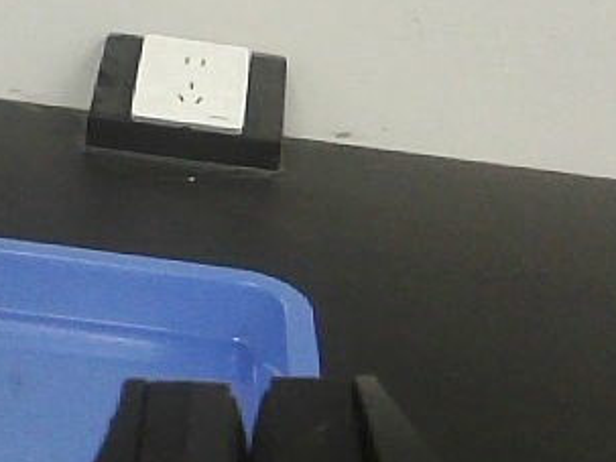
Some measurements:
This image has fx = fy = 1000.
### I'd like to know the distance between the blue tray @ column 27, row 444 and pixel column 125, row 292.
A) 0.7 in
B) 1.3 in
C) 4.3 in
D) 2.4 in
C

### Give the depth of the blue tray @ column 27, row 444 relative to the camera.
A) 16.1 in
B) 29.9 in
A

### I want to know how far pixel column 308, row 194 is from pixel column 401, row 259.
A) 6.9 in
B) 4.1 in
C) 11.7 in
B

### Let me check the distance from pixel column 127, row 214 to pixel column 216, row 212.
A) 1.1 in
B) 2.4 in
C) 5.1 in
B

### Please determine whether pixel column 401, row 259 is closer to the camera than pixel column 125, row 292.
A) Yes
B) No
B

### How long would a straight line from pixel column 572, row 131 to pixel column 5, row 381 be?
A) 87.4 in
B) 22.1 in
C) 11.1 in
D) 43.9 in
B

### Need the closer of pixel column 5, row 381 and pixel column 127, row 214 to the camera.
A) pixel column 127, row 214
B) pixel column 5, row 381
B

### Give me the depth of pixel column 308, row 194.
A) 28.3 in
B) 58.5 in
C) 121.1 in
A

